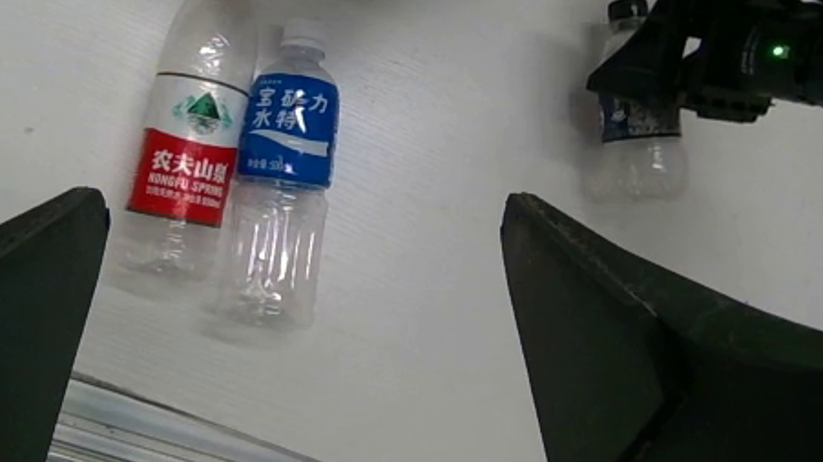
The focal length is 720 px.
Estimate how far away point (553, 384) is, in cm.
11.6
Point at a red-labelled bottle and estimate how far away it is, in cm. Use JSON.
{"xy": [170, 227], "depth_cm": 44.1}
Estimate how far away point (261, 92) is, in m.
0.475
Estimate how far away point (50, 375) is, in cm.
12.3
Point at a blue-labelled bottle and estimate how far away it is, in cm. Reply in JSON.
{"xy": [292, 114], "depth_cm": 46.3}
